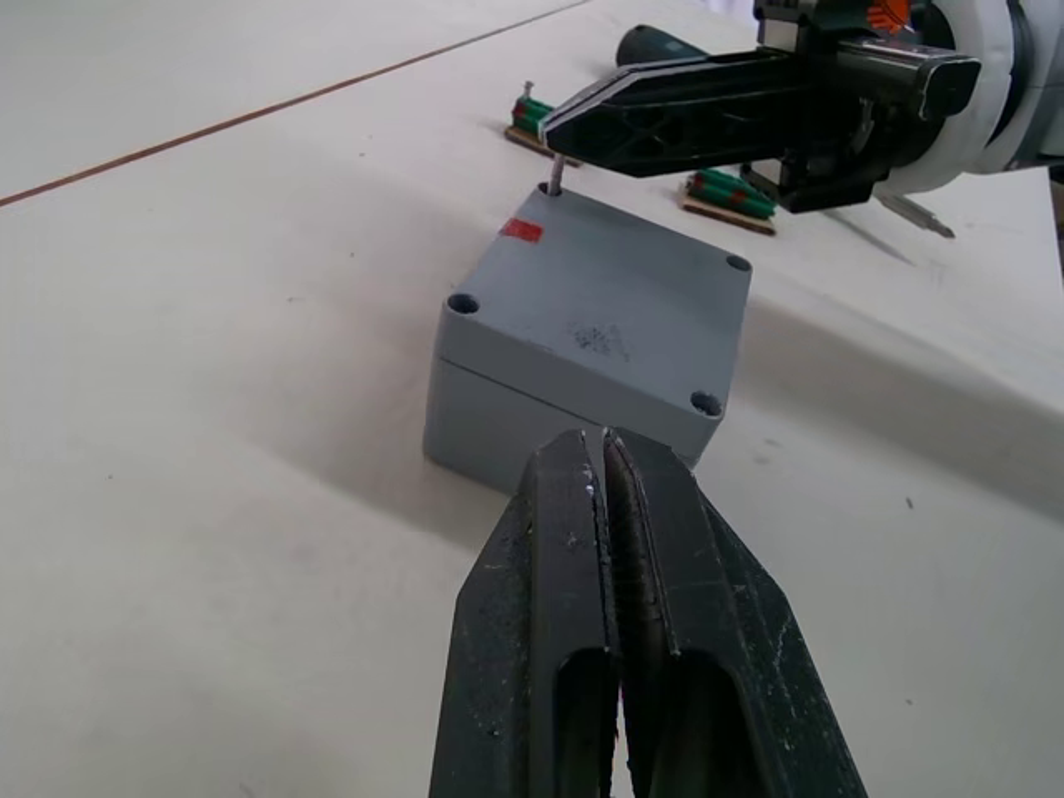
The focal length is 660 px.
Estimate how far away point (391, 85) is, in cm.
34.1
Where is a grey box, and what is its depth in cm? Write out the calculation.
Pixel: (596, 320)
Edge pixels: (444, 304), (723, 413)
Span in pixels = √((723 - 444)² + (413 - 304)²) = 300 px
Physical span ≈ 7.2 cm
Depth = focal length · physical span / span in pixels = 660 · 7.2 / 300 = 15.8 cm
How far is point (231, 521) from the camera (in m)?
0.161
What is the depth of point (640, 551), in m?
0.068
